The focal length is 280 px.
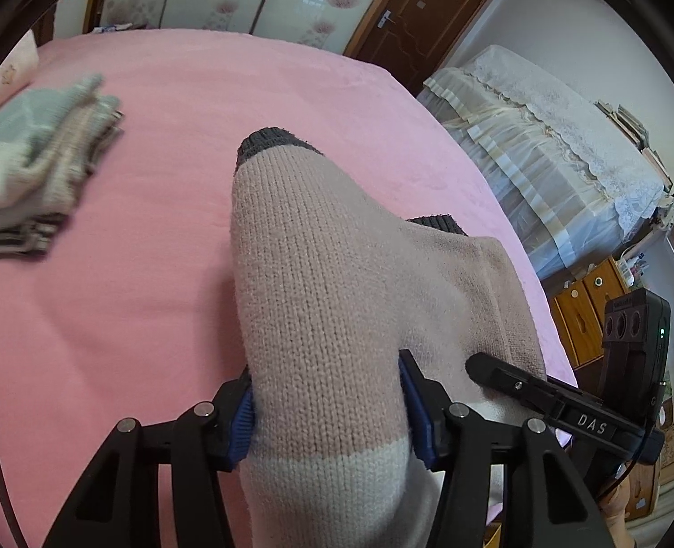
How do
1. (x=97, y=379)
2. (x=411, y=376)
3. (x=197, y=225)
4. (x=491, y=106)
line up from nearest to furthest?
(x=411, y=376), (x=97, y=379), (x=197, y=225), (x=491, y=106)

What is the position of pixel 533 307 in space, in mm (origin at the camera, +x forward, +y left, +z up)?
(467, -411, -64)

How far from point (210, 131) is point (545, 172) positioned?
1245 millimetres

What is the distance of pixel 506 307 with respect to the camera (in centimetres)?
18.4

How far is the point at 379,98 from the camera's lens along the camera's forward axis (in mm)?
784

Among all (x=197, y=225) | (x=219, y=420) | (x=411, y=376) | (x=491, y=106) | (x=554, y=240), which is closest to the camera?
(x=219, y=420)

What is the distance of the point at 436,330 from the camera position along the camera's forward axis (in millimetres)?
159

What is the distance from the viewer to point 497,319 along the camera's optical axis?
17.8 cm

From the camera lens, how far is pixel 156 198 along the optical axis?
0.857ft

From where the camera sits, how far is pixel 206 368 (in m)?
0.194

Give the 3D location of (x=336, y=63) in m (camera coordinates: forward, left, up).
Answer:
(0.939, -0.005, 0.913)

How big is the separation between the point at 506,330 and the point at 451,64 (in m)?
3.053

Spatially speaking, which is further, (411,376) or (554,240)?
(554,240)

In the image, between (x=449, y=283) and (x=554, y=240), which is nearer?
(x=449, y=283)

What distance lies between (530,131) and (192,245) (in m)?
1.448

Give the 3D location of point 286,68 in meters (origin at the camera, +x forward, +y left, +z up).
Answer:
(0.682, 0.151, 0.649)

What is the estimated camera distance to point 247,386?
0.091 metres

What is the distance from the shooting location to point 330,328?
3.72 inches

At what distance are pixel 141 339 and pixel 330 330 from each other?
7.24 inches

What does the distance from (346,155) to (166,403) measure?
1.475 ft

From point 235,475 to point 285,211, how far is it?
0.190 meters

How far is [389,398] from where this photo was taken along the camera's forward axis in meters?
0.088

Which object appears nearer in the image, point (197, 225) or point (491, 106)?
point (197, 225)
